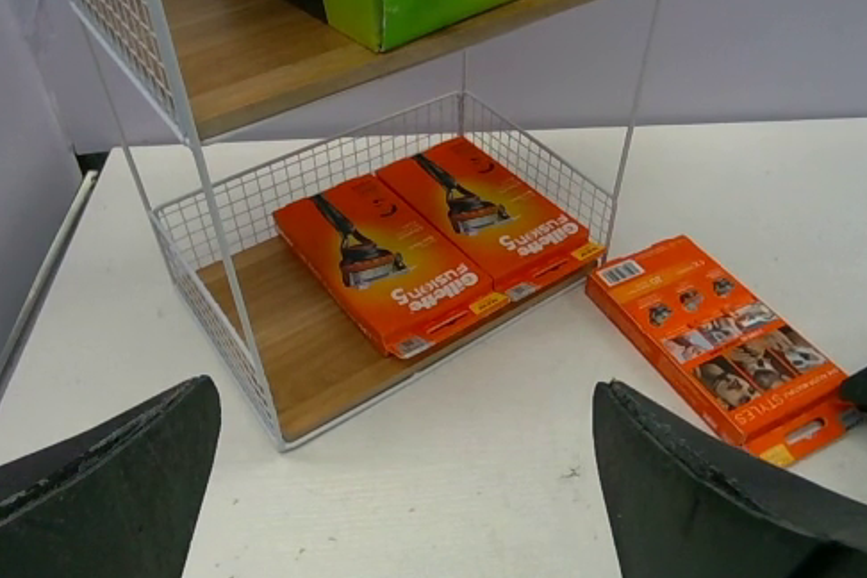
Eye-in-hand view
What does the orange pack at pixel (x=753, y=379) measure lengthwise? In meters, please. 0.19
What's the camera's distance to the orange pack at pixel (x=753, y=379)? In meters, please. 0.48
